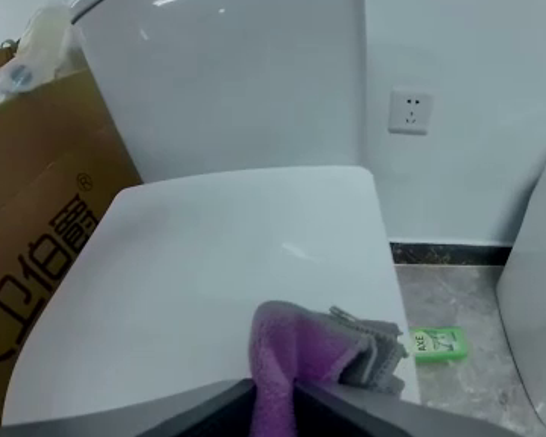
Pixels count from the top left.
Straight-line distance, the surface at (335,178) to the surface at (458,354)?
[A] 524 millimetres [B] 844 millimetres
[A]
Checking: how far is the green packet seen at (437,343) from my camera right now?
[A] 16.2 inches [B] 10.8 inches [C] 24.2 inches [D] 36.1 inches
[A]
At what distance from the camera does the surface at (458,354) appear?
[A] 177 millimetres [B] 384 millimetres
[B]
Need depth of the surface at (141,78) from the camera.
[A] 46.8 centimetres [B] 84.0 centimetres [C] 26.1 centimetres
[C]
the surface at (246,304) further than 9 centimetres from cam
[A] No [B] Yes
[B]
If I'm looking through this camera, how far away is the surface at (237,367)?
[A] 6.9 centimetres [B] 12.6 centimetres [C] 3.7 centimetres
[B]
